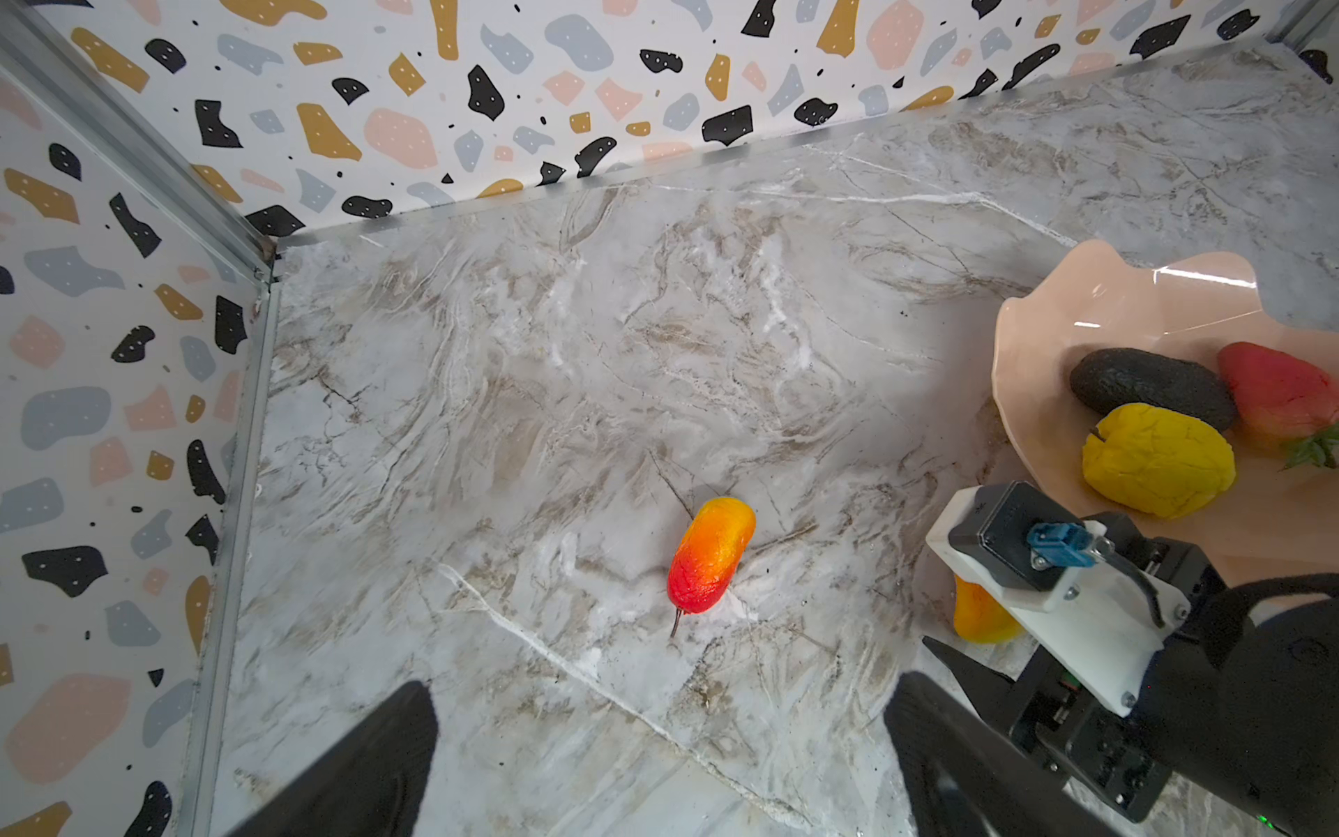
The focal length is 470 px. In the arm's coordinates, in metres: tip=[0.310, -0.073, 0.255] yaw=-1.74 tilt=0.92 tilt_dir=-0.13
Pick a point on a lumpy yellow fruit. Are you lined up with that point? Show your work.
Lumpy yellow fruit: at (1160, 463)
Going straight down, the gripper lands at: (675, 690)
Gap right in the image ≈ 0.313 m
Gap up in the image ≈ 0.119 m
Image right, in the arm's axes = (cos(yaw), sin(yaw)) = (cos(-1.74), sin(-1.74)) = (-0.168, -0.986)
Image up, in the arm's axes = (-sin(yaw), cos(yaw)) = (0.986, -0.168)
Move = gap right × image right + gap up × image up = 0.313 × (-0.168, -0.986) + 0.119 × (0.986, -0.168) = (0.065, -0.329) m
Target = tip + move = (0.310, -0.073) + (0.065, -0.329) = (0.375, -0.402) m
Distance to move = √(0.065² + (-0.329)²) = 0.335 m
Lined up (within 0.02 m)? 0.335 ≥ 0.02, so no
